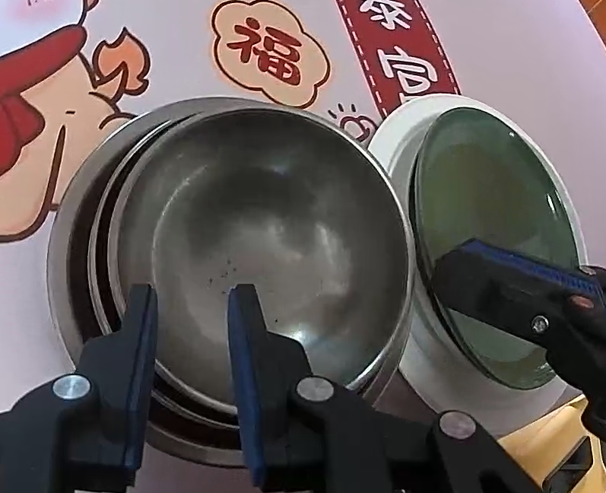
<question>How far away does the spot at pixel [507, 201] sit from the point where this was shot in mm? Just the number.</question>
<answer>291</answer>
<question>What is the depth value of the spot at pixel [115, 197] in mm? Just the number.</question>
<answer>150</answer>
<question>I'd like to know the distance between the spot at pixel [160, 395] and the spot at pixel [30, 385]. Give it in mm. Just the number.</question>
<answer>80</answer>
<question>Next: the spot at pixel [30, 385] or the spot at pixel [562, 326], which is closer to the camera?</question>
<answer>spot at pixel [562, 326]</answer>
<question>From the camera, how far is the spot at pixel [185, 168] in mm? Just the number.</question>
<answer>157</answer>
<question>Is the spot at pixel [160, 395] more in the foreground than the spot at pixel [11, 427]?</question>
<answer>no</answer>
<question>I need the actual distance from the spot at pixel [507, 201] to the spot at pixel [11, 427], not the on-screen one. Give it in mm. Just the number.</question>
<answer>299</answer>
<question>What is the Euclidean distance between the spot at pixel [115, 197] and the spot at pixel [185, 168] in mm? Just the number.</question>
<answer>26</answer>
